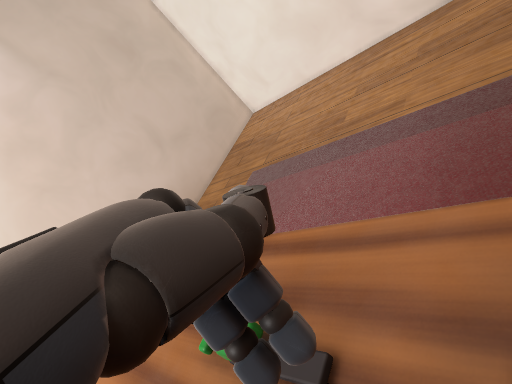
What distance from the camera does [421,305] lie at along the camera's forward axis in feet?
0.62

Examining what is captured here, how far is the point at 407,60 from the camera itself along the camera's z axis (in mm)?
2127

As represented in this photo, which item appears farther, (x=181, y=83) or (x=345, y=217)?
(x=181, y=83)

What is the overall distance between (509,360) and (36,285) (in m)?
0.18

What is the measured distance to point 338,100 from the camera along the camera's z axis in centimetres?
243.6

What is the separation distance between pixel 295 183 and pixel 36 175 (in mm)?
1700

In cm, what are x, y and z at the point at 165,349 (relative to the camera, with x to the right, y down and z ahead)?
(-8.8, 15.4, 33.5)

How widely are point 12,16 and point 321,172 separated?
2359mm

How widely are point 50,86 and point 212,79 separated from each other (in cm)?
147.9

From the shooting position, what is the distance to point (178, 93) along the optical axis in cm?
313.1

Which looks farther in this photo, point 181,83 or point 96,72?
point 181,83

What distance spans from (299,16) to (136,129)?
1584mm

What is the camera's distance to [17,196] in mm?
2174

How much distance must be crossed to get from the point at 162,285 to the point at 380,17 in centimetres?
288.7

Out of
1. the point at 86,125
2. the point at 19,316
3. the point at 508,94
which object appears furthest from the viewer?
the point at 86,125

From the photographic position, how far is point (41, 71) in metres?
2.41

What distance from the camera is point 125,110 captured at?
2.76m

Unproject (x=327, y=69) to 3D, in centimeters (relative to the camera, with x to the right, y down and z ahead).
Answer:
(61.9, -106.0, 297.2)

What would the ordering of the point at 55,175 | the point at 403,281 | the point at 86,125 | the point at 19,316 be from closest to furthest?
the point at 19,316
the point at 403,281
the point at 55,175
the point at 86,125

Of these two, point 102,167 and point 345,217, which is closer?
point 345,217

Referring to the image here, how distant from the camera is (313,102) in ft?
8.98

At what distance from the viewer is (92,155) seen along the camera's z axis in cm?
252.5

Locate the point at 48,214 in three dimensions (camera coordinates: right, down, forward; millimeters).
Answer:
(-1370, 149, 2266)
